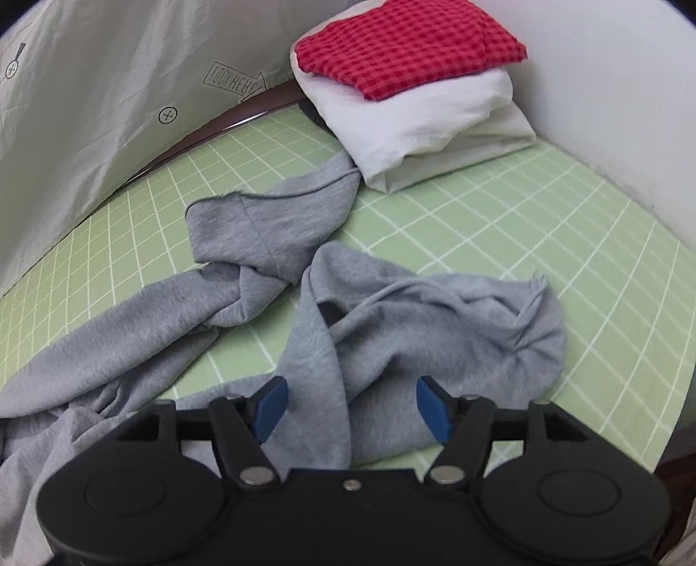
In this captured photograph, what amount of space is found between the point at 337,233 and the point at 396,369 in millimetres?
145

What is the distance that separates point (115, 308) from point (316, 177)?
8.84 inches

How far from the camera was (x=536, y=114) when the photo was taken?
0.38m

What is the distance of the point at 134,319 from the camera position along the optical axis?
198 mm

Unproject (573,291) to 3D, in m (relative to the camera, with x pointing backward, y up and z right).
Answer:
(-0.231, 0.009, 0.186)

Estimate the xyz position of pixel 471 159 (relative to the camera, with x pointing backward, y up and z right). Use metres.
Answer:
(-0.335, 0.167, 0.135)

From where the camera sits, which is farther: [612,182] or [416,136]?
[612,182]

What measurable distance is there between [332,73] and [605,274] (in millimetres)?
374

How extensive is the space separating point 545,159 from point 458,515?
1.484 ft

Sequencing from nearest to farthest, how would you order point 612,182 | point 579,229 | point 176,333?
point 176,333
point 579,229
point 612,182

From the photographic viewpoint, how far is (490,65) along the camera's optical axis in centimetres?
28.9

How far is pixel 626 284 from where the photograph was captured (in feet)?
0.76

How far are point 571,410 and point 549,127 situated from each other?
0.42 meters

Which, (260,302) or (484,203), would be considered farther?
(484,203)

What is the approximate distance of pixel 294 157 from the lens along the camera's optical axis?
14.75 inches

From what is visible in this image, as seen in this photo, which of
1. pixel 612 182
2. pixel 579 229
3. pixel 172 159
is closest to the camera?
pixel 579 229

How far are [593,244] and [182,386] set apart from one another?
39.1 centimetres

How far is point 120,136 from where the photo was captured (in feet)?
1.09

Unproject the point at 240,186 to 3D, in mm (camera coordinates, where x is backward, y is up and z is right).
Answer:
(-348, 136, -135)

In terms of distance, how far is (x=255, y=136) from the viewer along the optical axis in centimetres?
43.2

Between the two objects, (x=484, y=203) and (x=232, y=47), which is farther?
(x=232, y=47)

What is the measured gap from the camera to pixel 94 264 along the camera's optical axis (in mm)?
303

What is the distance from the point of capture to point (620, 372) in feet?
0.61
